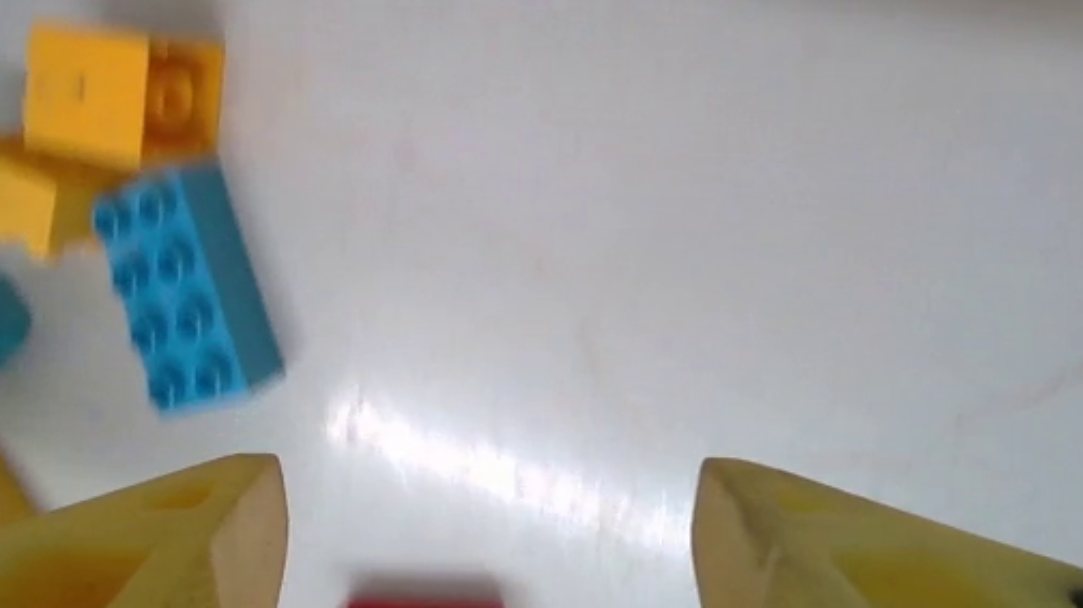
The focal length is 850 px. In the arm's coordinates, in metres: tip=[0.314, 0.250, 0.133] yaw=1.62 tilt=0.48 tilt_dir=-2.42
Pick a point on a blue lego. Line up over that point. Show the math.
Blue lego: pixel (185, 282)
Going straight down, the gripper lands at: (640, 291)
Error right in the image: about -0.117 m
Error up in the image: about -0.001 m
Image right, in the arm's axes = (cos(yaw), sin(yaw)) = (cos(1.62), sin(1.62)) = (-0.049, 0.999)
Image up, in the arm's axes = (-sin(yaw), cos(yaw)) = (-0.999, -0.049)
Move = error right * image right + error up * image up = -0.117 * (-0.049, 0.999) + (-0.001) * (-0.999, -0.049) = (0.007, -0.117) m
Target = tip + move = (0.314, 0.250) + (0.007, -0.117) = (0.321, 0.133) m
Length of the move = sqrt(0.007^2 + (-0.117)^2) = 0.117 m
Lined up before the move (within 0.02 m)? 0.117 >= 0.02, so no
